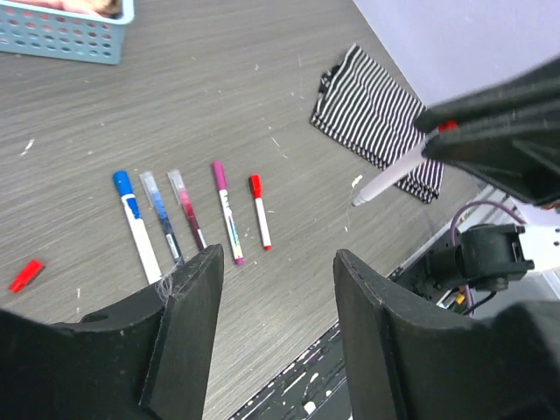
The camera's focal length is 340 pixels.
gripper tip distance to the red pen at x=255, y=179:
33 cm
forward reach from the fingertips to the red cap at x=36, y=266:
9 cm
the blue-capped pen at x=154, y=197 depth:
41 cm
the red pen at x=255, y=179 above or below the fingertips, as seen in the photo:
above
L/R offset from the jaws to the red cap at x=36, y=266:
left by 24 cm
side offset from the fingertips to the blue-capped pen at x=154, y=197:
left by 15 cm
